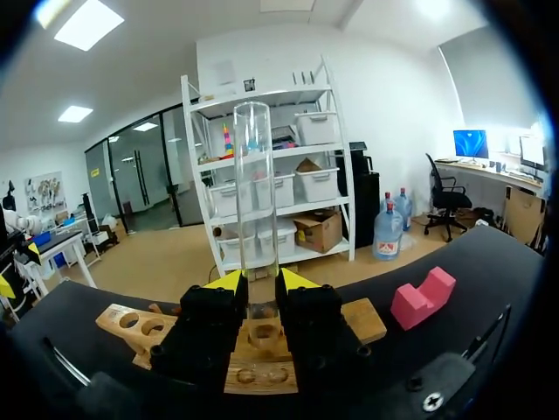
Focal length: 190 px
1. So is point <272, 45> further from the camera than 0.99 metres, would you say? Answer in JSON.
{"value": true}
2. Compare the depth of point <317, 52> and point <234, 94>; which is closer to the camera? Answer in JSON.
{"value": "point <234, 94>"}
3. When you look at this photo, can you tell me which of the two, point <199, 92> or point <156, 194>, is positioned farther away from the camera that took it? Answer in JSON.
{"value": "point <156, 194>"}
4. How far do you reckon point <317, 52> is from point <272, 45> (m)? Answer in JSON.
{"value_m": 0.49}
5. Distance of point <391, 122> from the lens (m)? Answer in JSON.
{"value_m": 1.60}
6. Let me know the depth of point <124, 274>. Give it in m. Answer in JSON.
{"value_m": 1.63}
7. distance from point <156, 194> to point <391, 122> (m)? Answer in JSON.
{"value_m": 3.95}
